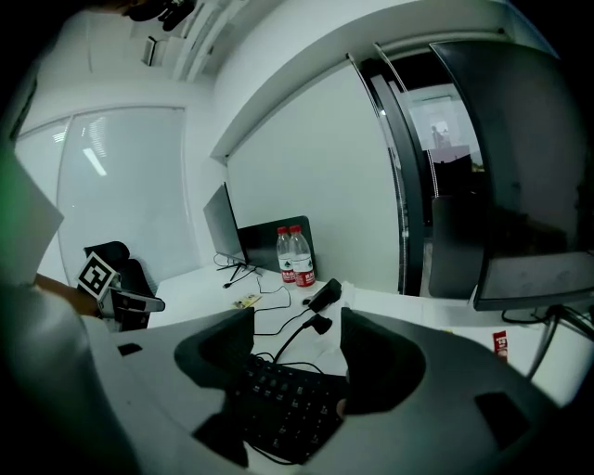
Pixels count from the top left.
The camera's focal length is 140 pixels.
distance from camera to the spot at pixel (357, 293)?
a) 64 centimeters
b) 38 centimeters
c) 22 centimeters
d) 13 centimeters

b

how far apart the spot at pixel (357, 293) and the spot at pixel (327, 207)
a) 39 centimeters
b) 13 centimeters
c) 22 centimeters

a

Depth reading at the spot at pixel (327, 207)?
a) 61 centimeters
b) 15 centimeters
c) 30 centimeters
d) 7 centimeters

a

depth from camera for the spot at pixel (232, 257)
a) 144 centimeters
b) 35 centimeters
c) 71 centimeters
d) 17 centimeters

c

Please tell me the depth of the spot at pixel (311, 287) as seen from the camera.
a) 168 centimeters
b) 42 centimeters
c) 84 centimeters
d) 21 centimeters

b

